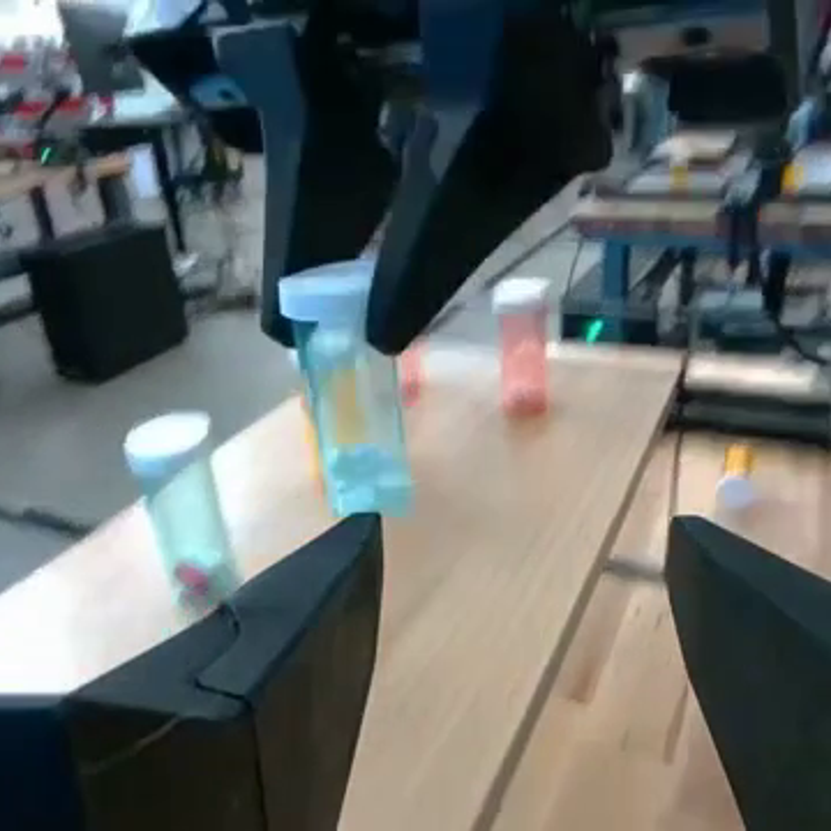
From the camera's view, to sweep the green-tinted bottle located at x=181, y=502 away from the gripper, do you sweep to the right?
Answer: no
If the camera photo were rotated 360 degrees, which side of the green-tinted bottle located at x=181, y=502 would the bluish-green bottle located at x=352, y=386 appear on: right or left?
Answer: right
